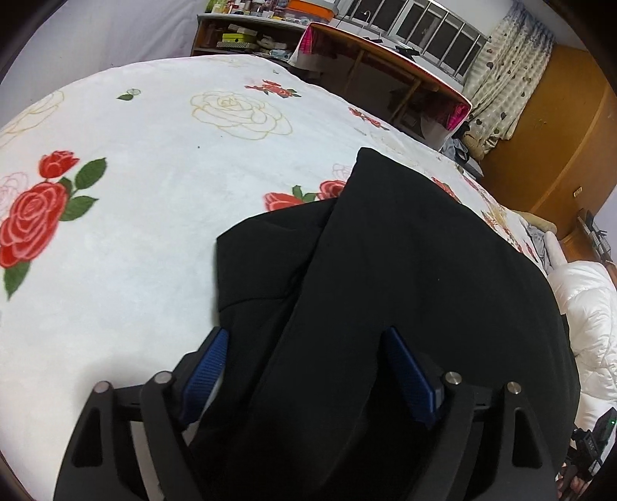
[INFO] d_depth(the surface at (321, 216), the surface at (272, 302)): 0.05 m
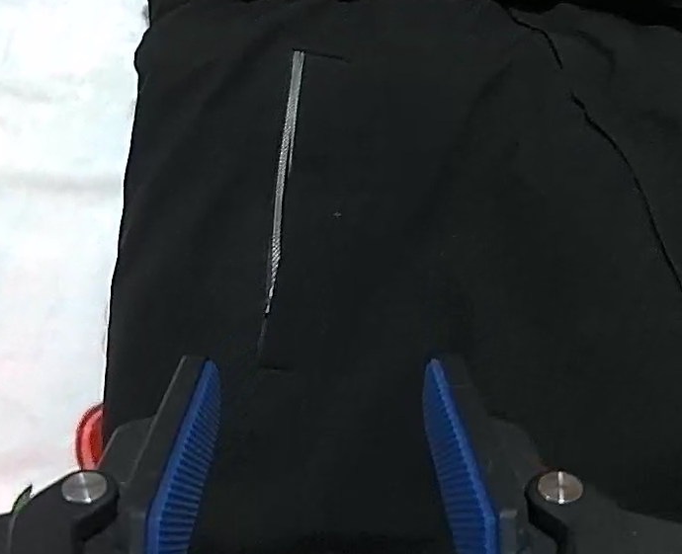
[INFO] d_depth(the surface at (357, 11), the surface at (657, 453)): 0.17 m
